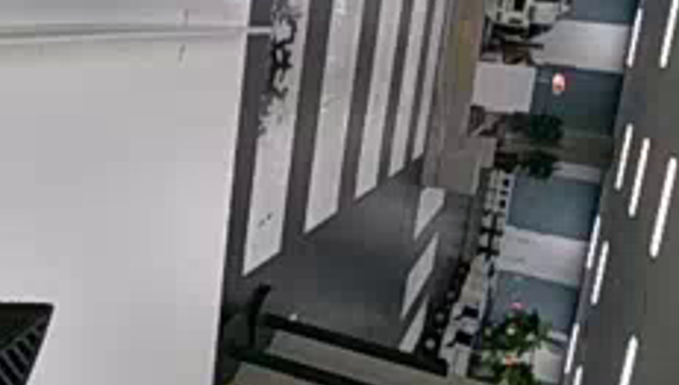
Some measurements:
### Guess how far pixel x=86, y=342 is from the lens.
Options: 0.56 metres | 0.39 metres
0.56 metres

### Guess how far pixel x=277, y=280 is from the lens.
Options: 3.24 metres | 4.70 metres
3.24 metres

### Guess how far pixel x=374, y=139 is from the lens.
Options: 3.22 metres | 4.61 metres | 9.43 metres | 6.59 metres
4.61 metres

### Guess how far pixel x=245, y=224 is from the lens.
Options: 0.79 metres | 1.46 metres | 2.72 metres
2.72 metres

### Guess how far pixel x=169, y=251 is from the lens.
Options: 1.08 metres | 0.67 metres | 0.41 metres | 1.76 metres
0.67 metres

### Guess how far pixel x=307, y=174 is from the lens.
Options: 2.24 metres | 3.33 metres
3.33 metres

